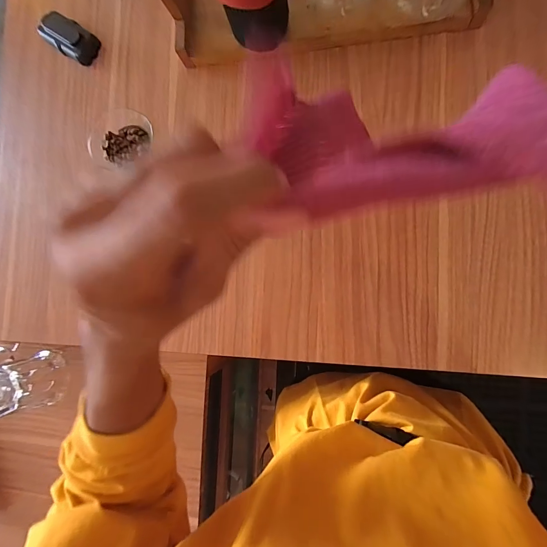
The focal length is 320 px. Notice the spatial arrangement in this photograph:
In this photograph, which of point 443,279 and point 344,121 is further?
point 443,279

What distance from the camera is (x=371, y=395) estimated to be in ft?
1.344

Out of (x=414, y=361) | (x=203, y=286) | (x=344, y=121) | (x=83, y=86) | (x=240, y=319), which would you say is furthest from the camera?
(x=83, y=86)

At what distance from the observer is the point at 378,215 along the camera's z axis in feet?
1.465

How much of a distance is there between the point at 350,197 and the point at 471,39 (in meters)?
0.507

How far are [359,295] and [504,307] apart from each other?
0.187m

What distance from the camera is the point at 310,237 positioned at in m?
0.458

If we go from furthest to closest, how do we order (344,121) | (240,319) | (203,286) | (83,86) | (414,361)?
1. (83,86)
2. (240,319)
3. (414,361)
4. (344,121)
5. (203,286)

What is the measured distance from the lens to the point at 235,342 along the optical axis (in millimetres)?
466

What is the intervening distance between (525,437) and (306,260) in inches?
55.94

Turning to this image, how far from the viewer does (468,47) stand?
1.465 ft

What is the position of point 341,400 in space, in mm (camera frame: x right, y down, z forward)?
(93, 172, 417)

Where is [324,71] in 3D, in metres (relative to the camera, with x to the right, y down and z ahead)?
(0.078, -0.300, 0.478)

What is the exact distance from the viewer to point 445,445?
0.989ft

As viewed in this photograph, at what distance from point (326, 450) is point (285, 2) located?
22.27 inches

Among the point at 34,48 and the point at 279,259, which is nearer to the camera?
the point at 279,259

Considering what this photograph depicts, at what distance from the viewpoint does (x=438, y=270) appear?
0.424 meters

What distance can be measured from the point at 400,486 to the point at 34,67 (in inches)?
31.31

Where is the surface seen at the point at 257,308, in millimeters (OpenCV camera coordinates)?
(-23, 53, 465)

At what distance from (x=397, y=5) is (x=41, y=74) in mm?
572

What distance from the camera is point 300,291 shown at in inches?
17.94

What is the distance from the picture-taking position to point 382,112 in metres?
0.457

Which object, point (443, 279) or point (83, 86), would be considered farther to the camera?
point (83, 86)
